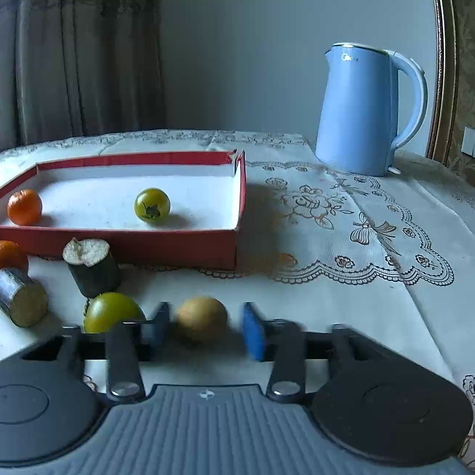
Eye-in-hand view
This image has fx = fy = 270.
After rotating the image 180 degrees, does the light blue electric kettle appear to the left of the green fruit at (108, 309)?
Yes.

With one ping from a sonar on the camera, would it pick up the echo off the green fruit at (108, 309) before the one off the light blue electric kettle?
Yes.

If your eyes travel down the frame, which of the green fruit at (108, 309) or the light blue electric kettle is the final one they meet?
The green fruit.

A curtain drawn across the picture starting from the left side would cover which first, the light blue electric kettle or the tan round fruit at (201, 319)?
The tan round fruit.

